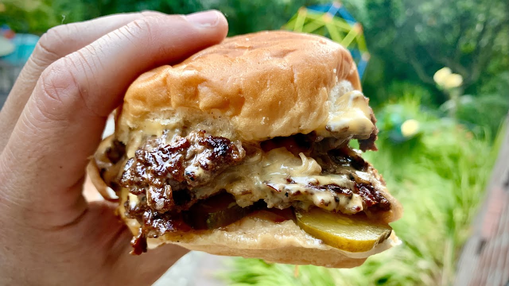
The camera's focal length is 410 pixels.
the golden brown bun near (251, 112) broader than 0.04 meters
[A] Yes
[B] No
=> A
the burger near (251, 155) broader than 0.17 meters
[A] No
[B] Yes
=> A
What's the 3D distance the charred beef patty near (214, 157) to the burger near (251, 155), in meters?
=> 0.015 meters
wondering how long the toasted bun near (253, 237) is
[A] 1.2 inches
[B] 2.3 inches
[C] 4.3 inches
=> C
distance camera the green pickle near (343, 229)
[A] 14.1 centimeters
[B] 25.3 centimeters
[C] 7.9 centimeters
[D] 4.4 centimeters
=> A
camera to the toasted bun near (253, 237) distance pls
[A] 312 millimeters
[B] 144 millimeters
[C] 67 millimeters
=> B
